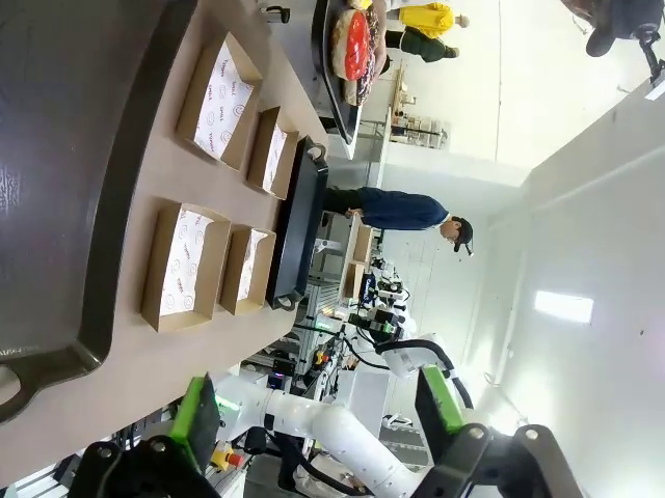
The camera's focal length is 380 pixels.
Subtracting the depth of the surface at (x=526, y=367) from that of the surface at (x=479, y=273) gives 5.5 ft.
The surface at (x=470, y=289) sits 15.8 ft from the camera.
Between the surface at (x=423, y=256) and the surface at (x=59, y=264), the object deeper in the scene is the surface at (x=423, y=256).
